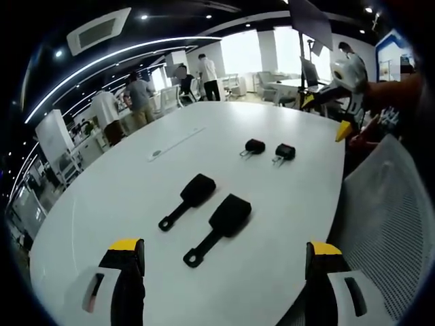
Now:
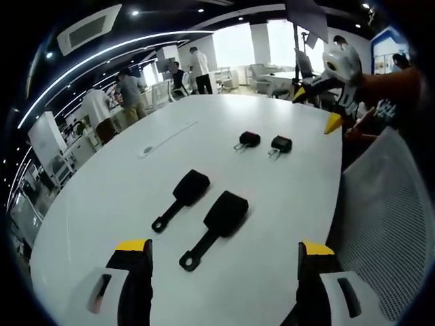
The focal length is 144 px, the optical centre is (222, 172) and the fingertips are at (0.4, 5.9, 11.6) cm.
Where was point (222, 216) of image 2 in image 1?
[226, 217]
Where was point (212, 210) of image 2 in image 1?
[217, 212]
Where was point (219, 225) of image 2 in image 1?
[223, 226]
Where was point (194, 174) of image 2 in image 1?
[201, 177]
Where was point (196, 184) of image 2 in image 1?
[202, 187]
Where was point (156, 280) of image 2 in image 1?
[160, 275]
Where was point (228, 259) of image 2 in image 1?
[230, 258]
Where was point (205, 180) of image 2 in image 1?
[211, 183]
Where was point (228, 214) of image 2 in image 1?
[231, 216]
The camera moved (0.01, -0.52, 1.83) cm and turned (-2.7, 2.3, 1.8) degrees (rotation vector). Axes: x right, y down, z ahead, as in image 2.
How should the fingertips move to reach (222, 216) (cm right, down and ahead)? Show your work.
Same point in image 1: (226, 217)
Lens distortion: small
Without the rotation = (226, 217) rotated by (2.7, -2.3, -1.8) degrees = (221, 210)
Disparity in y = 210 - 216 = -6 px, too small to triangulate
Depth ≈ 23.3 cm
Right of the camera ≈ 0.0 cm
Down from the camera ≈ 7.3 cm
From the fingertips = (right, down, depth) - fingertips = (0.0, 7.3, 23.3) - (0.4, 5.9, 11.6) = (-0.4, 1.4, 11.7) cm
Between the fingers? no
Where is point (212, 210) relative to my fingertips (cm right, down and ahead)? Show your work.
Same point in image 1: (217, 212)
Lens distortion: small
Without the rotation = (217, 212) rotated by (2.7, -2.3, -1.8) degrees = (212, 205)
Disparity in y = 205 - 210 = -5 px, too small to triangulate
Depth ≈ 24.6 cm
Right of the camera ≈ -1.8 cm
Down from the camera ≈ 6.7 cm
From the fingertips = (right, down, depth) - fingertips = (-1.8, 6.7, 24.6) - (0.4, 5.9, 11.6) = (-2.2, 0.8, 13.0) cm
Between the fingers? no
